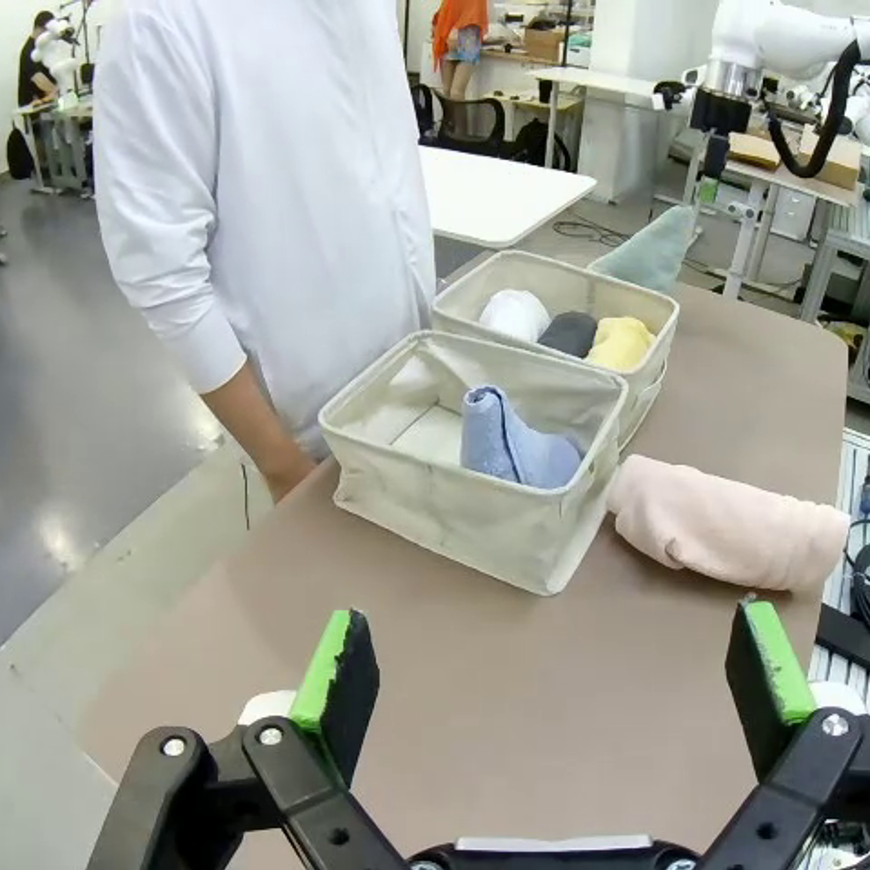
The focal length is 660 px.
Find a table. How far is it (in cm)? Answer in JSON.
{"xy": [413, 691], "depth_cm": 55.7}
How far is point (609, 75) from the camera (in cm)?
353.6
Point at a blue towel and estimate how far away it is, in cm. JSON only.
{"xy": [520, 438], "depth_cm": 62.8}
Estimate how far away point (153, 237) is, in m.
0.553
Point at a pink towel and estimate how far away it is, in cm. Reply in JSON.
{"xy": [729, 523], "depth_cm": 63.9}
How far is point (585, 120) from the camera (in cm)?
397.0
